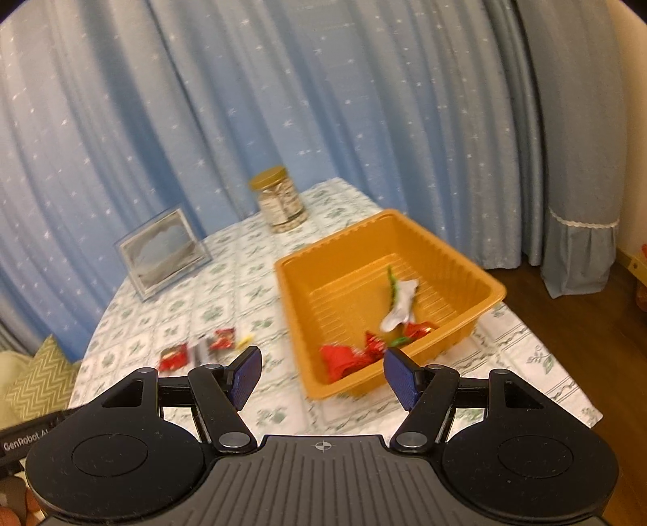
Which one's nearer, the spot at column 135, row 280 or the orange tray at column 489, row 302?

The orange tray at column 489, row 302 is closer to the camera.

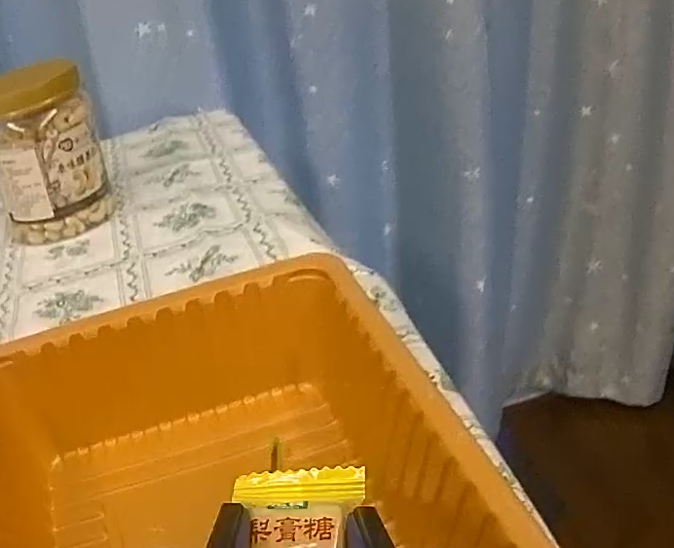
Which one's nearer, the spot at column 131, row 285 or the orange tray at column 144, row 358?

The orange tray at column 144, row 358 is closer to the camera.

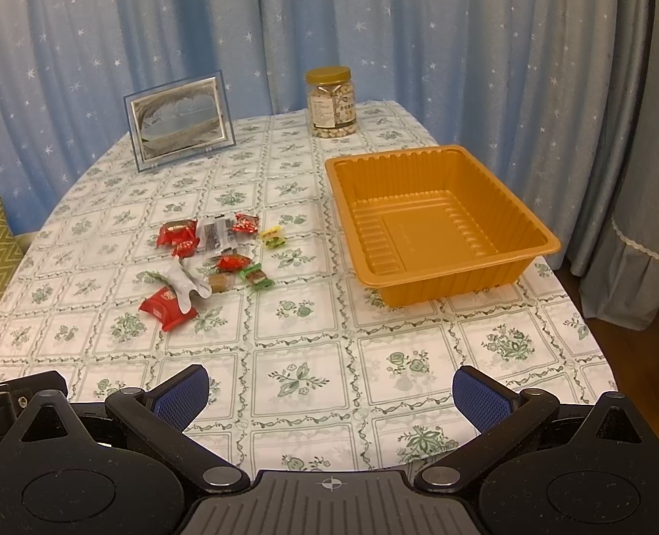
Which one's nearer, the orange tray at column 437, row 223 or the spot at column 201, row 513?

The spot at column 201, row 513 is closer to the camera.

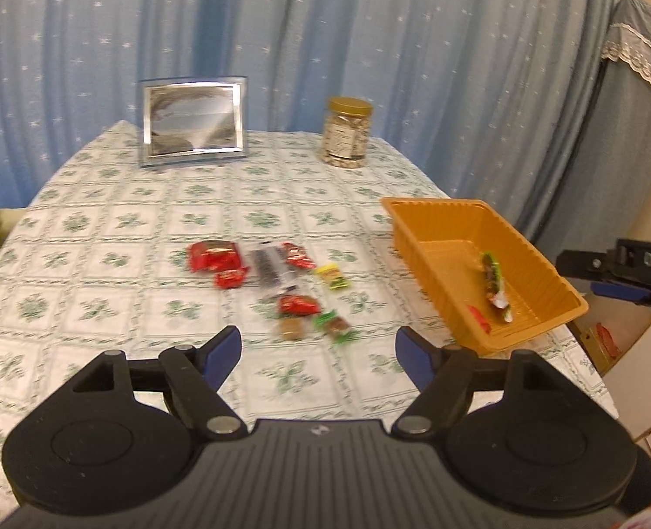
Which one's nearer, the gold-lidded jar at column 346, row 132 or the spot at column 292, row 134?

The gold-lidded jar at column 346, row 132 is closer to the camera.

